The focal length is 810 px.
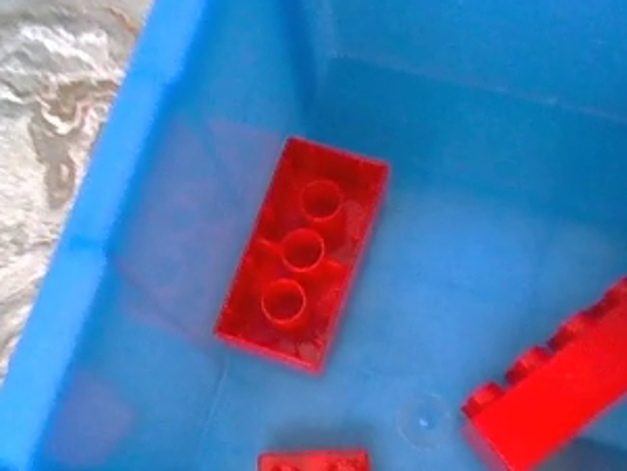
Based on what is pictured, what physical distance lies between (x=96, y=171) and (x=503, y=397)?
0.391 ft

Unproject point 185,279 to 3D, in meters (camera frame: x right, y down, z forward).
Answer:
(-0.031, 0.011, 0.194)

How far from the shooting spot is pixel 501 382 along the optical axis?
240mm

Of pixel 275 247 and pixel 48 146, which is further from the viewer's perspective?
pixel 48 146

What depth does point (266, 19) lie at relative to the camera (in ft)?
0.668

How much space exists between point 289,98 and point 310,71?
17mm

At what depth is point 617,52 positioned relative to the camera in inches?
9.18

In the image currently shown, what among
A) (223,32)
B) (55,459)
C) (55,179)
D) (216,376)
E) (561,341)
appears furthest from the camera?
(55,179)

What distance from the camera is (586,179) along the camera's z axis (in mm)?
259

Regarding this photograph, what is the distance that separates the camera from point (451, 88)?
27.1 centimetres

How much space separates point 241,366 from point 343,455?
4.2cm

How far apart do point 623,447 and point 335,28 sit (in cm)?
15.3

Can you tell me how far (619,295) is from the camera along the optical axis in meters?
0.223

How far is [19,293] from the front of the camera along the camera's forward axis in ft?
0.870

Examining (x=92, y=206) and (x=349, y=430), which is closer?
(x=92, y=206)

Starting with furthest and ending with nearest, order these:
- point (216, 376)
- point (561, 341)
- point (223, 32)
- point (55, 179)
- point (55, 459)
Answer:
point (55, 179) → point (216, 376) → point (561, 341) → point (223, 32) → point (55, 459)

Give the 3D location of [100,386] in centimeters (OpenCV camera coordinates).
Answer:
(-4.2, 3.0, 15.7)

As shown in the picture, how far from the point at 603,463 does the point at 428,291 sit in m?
0.071

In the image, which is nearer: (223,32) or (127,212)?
(127,212)

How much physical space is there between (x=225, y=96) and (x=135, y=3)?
129mm

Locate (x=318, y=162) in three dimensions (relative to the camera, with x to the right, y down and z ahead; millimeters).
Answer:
(1, -21, 243)

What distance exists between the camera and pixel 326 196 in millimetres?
241

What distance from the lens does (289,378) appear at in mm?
245
